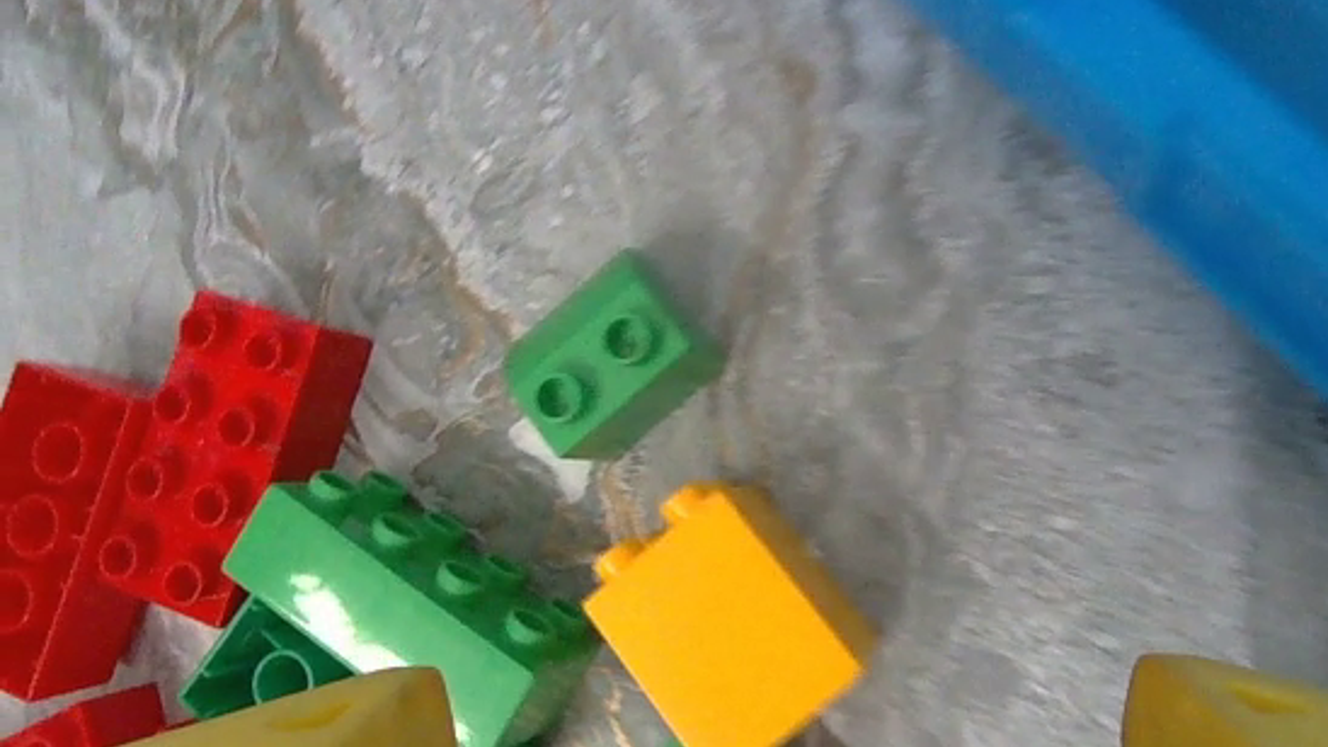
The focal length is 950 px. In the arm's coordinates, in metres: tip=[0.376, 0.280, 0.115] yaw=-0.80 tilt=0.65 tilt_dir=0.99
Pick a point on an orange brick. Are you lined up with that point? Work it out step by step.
Orange brick: at (725, 631)
Going straight down, the gripper lands at: (851, 637)
Error right in the image ≈ -0.021 m
Error up in the image ≈ 0.000 m
Image right, in the arm's axes = (cos(yaw), sin(yaw)) = (cos(-0.80), sin(-0.80)) = (0.697, -0.717)
Image up, in the arm's axes = (-sin(yaw), cos(yaw)) = (0.717, 0.697)
Move = error right × image right + error up × image up = -0.021 × (0.697, -0.717) + 0.000 × (0.717, 0.697) = (-0.015, 0.015) m
Target = tip + move = (0.376, 0.280) + (-0.015, 0.015) = (0.361, 0.295) m
Distance to move = √((-0.015)² + 0.015²) = 0.021 m
Lined up (within 0.02 m)? 0.021 ≥ 0.02, so no
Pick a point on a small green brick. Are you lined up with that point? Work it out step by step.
Small green brick: at (604, 355)
Going straight down, the gripper lands at: (851, 637)
Error right in the image ≈ -0.041 m
Error up in the image ≈ 0.048 m
Image right, in the arm's axes = (cos(yaw), sin(yaw)) = (cos(-0.80), sin(-0.80)) = (0.697, -0.717)
Image up, in the arm's axes = (-sin(yaw), cos(yaw)) = (0.717, 0.697)
Move = error right × image right + error up × image up = -0.041 × (0.697, -0.717) + 0.048 × (0.717, 0.697) = (0.006, 0.063) m
Target = tip + move = (0.376, 0.280) + (0.006, 0.063) = (0.382, 0.343) m
Distance to move = √(0.006² + 0.063²) = 0.063 m
Lined up (within 0.02 m)? 0.063 ≥ 0.02, so no
